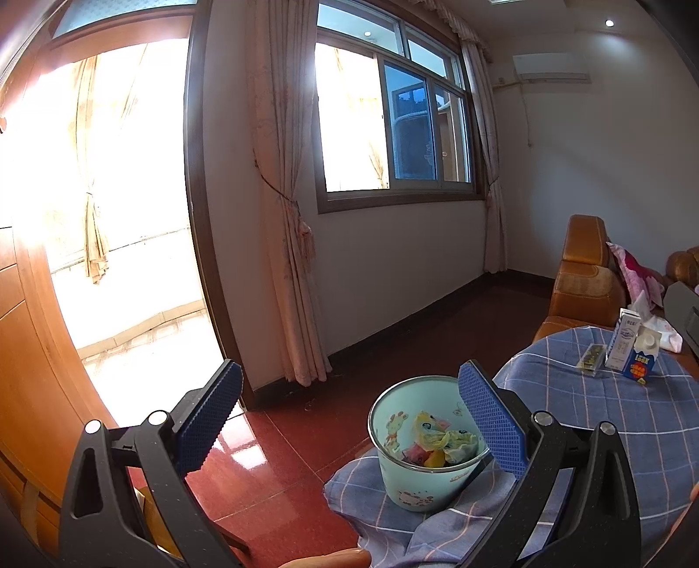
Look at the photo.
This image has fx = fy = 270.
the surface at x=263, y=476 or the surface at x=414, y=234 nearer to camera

The surface at x=263, y=476.

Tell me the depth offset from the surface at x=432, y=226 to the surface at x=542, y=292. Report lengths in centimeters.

Approximately 40 centimeters.

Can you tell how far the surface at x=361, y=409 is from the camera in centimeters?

I'd say 118 centimeters.

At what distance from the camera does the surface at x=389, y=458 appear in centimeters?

About 32 centimeters from the camera.

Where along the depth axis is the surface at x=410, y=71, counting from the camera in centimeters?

That's 147 centimeters.

